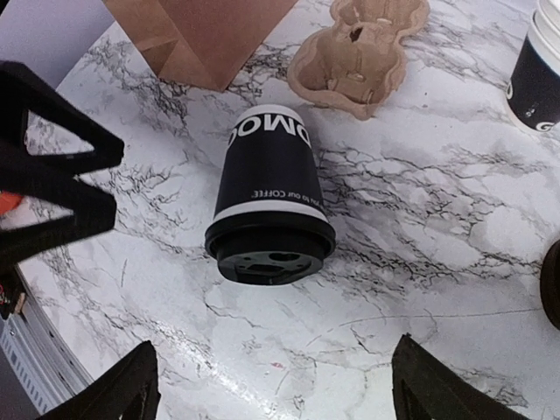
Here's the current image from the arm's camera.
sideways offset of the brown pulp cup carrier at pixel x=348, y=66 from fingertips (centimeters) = right by 8
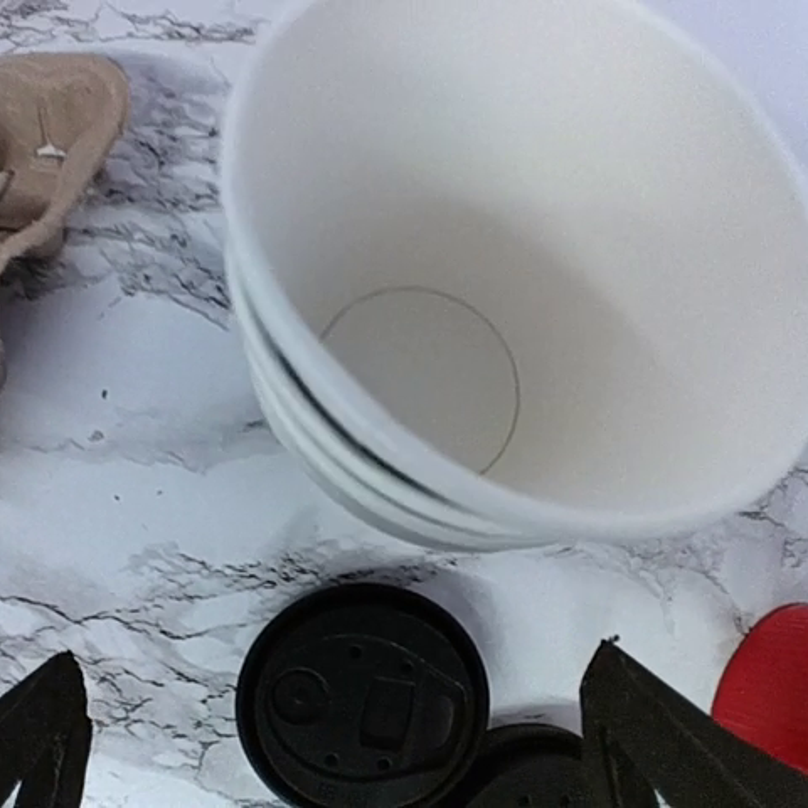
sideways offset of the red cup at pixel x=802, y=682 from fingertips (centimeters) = right by 19
